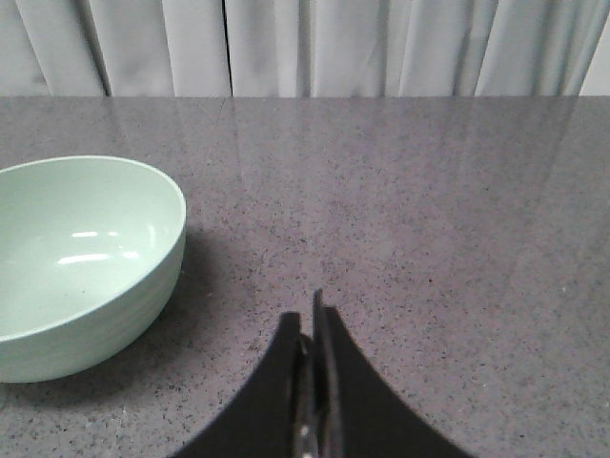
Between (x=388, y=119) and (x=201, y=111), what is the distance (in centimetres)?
27.6

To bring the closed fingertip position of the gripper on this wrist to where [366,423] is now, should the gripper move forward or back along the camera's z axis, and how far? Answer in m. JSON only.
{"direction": "back", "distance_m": 0.048}

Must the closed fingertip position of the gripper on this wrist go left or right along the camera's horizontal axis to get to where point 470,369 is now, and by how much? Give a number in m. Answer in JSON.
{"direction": "right", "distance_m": 0.121}

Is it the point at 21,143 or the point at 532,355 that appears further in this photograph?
the point at 21,143

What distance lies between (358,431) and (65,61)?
2.563 feet

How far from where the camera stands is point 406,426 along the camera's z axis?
0.221ft

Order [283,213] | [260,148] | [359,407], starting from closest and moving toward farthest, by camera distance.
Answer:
[359,407]
[283,213]
[260,148]

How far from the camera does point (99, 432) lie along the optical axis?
310 mm

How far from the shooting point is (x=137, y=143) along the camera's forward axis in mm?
621

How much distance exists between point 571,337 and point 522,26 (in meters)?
0.491

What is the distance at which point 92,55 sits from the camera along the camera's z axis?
71.4cm

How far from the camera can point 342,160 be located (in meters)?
0.588

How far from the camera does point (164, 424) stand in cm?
31.5

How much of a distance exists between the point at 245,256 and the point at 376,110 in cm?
36.7

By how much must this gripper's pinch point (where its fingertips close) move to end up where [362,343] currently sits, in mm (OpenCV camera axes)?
(44, 66, 251)

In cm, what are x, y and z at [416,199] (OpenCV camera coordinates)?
(12.7, -2.0, 51.9)

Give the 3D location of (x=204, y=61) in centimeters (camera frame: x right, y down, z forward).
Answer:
(-14.8, -23.7, 71.4)

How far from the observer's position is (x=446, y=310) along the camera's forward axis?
393 millimetres

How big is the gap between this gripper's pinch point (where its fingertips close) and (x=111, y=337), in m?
0.219

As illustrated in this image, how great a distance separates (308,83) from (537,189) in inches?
14.82

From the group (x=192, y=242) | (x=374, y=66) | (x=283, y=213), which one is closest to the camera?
(x=192, y=242)

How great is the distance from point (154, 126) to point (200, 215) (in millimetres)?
229

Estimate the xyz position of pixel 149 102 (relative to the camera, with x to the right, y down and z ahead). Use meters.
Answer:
(-0.236, -0.178, 0.728)

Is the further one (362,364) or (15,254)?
(15,254)

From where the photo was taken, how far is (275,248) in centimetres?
45.5

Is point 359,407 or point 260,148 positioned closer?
point 359,407

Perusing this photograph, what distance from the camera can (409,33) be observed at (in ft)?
2.247
